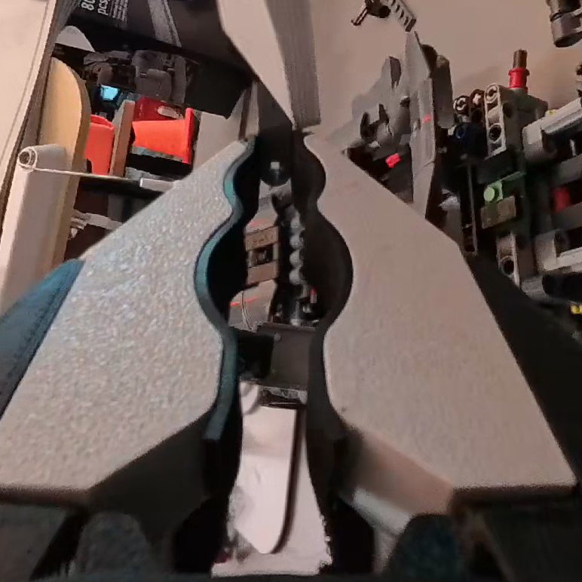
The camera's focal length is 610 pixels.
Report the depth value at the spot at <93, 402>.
Somewhere near 74 mm.
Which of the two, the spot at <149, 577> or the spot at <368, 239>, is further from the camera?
The spot at <368, 239> is further.
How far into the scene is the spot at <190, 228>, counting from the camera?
Estimated at 100 mm.
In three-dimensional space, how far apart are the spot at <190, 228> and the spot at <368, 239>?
They're about 29 mm apart.
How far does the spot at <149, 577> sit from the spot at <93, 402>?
approx 24 mm
